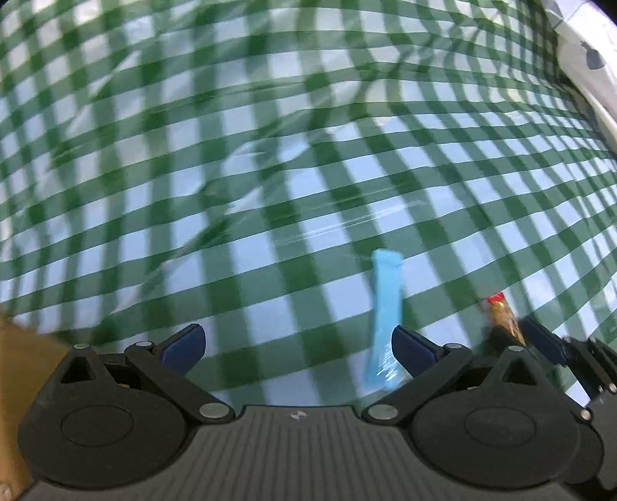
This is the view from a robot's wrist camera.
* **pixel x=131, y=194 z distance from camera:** 26.6 centimetres
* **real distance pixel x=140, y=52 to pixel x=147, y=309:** 26.5 centimetres
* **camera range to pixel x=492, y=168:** 26.4 centimetres
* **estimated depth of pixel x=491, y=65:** 32.4 centimetres
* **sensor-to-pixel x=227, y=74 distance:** 25.2 centimetres
